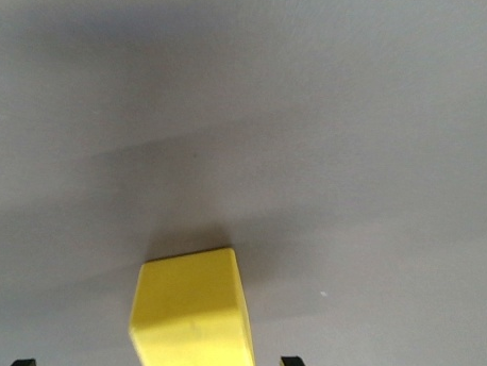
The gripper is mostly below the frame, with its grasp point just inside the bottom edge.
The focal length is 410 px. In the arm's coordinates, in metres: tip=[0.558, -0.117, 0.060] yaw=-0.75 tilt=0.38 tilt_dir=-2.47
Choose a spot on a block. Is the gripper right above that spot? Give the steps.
Block: at (194, 323)
Going straight down, the gripper lands at: (163, 332)
Error right in the image ≈ 0.013 m
Error up in the image ≈ 0.005 m
Image right, in the arm's axes = (cos(yaw), sin(yaw)) = (cos(-0.75), sin(-0.75)) = (0.732, -0.682)
Image up, in the arm's axes = (-sin(yaw), cos(yaw)) = (0.682, 0.732)
Move = error right × image right + error up × image up = 0.013 × (0.732, -0.682) + 0.005 × (0.682, 0.732) = (0.013, -0.005) m
Goal = tip + move = (0.558, -0.117) + (0.013, -0.005) = (0.571, -0.122) m
Length of the move = √(0.013² + (-0.005)²) = 0.014 m
Lined up (within 0.02 m)? 0.014 < 0.02, so yes
